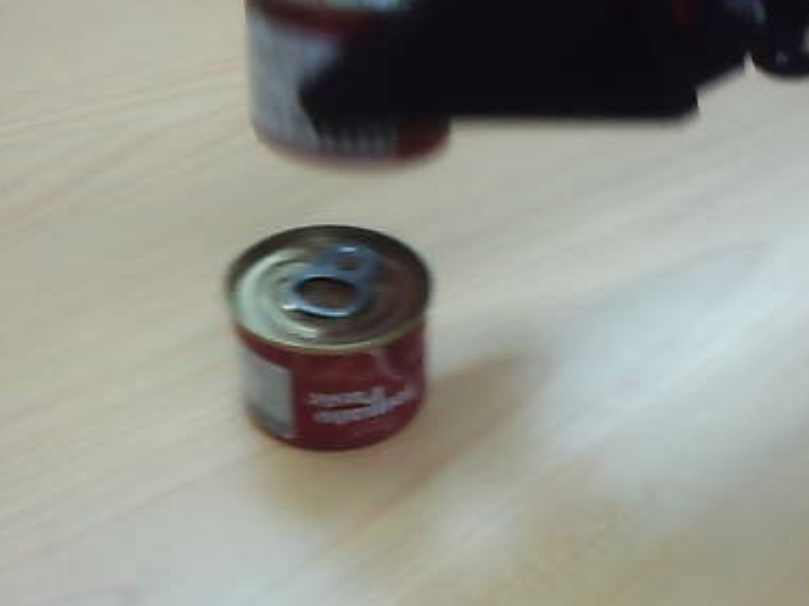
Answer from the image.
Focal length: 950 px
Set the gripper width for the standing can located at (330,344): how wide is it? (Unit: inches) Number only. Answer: 1.9
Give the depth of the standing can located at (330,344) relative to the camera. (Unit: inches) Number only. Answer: 9.3
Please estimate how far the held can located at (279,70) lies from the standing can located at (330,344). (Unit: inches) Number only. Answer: 2.6
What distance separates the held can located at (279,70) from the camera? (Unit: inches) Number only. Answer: 8.9
